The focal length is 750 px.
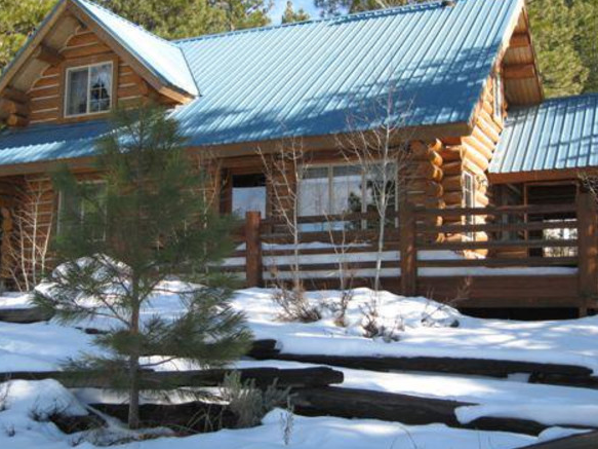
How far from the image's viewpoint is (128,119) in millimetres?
5779

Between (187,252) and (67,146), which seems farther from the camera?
(67,146)

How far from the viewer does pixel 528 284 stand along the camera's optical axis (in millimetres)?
10581

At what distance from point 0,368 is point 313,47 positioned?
12.9 metres

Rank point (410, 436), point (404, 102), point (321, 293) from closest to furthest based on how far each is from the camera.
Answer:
point (410, 436) → point (321, 293) → point (404, 102)

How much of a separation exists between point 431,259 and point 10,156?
9465mm

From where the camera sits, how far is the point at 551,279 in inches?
411

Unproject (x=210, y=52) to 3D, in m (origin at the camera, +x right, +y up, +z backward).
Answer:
(-2.27, 4.41, -19.18)

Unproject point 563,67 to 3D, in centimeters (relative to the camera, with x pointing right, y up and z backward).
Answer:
(957, 568, -2692)

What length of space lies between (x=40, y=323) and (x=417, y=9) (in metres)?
12.6

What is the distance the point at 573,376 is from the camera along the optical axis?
6.59m

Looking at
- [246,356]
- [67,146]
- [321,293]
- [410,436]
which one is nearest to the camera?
[410,436]

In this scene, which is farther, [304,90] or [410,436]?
[304,90]

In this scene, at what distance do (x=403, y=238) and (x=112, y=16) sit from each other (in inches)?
399

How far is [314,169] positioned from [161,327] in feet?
29.6

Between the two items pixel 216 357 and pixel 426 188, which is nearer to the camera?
pixel 216 357

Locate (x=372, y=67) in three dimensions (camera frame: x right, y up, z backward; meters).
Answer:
(1.52, 3.23, -15.32)

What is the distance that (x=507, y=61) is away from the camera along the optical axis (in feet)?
58.3

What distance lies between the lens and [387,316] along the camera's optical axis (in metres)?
9.35

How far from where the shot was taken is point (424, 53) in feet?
50.1

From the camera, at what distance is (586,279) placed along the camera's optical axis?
10.1m

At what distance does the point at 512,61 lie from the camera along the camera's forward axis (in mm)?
17744

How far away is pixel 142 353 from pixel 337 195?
8888 mm
